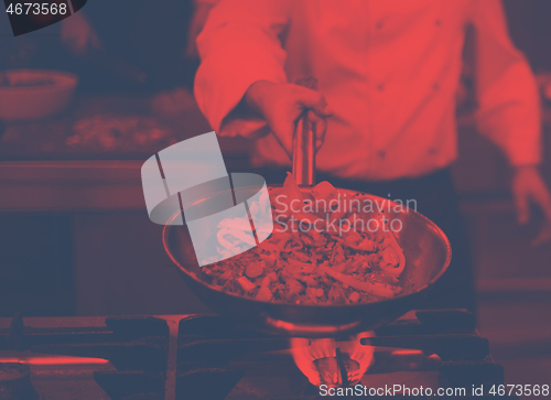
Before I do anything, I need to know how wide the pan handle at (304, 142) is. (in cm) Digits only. 2.5
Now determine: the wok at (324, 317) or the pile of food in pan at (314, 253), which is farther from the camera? pile of food in pan
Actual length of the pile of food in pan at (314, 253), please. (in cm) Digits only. 23.0
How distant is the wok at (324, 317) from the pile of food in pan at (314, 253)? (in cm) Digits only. 14.9
